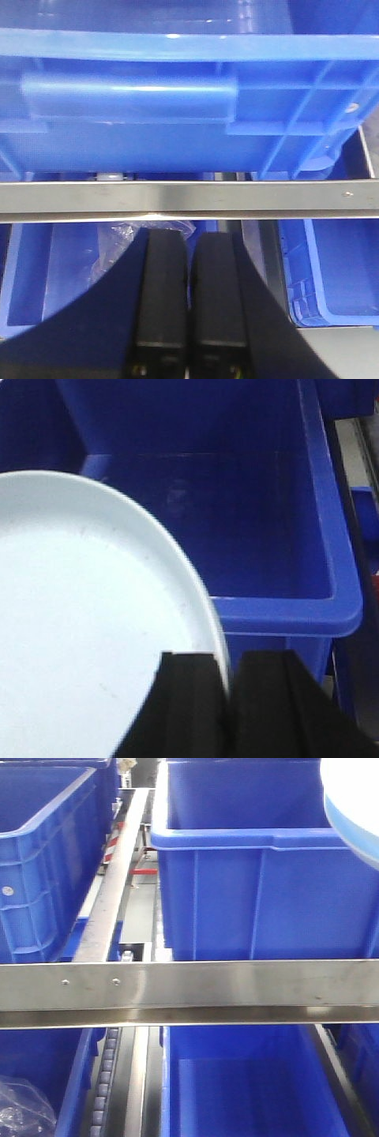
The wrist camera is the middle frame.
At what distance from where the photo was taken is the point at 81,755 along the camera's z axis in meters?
0.151

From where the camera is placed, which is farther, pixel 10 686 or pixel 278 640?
pixel 278 640

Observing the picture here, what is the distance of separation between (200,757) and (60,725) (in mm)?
86

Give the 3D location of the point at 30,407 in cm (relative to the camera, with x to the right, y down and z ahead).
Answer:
(-19.9, -20.3, 64.1)

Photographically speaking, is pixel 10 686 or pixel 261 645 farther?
pixel 261 645

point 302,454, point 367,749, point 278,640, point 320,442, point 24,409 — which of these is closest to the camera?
point 367,749

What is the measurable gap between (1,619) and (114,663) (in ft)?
0.143

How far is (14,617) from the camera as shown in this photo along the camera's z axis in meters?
0.170

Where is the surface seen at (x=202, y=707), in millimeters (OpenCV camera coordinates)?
(2, 25, 93)

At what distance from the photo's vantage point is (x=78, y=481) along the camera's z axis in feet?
0.526

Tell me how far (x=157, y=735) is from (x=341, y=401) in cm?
70.6

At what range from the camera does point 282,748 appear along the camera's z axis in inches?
3.30

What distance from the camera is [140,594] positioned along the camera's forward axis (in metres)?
0.157

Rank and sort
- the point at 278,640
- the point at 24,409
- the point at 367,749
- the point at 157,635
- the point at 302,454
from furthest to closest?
the point at 24,409, the point at 302,454, the point at 278,640, the point at 157,635, the point at 367,749

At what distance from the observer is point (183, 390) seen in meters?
0.662

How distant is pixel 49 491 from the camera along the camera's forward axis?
16.9 cm

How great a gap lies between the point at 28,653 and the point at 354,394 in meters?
0.663

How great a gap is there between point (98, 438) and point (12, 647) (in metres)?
0.608

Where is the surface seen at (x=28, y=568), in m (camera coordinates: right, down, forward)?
(-0.053, 0.000, 0.172)

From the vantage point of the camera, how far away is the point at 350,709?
41.6 centimetres

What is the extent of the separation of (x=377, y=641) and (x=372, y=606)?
8.8cm

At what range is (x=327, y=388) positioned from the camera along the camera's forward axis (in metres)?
0.702

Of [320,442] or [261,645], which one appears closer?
[261,645]
